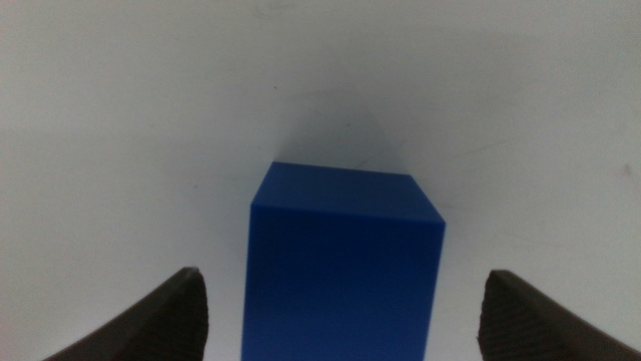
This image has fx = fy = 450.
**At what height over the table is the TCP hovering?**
The tips are 1.9 in up.

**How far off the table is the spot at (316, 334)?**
It's 1.9 in up.

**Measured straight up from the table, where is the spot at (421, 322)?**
Its height is 1.9 in.

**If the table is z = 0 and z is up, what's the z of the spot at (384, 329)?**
Its height is 1.9 in.

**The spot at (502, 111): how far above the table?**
Its height is 0.0 in.

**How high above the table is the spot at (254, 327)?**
It's 1.9 in up.

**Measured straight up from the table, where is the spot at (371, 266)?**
Its height is 1.9 in.

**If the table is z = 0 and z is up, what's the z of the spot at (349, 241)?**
It's 1.9 in up.

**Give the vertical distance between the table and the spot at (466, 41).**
It's 0.0 in up.

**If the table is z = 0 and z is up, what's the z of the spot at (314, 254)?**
Its height is 1.9 in.

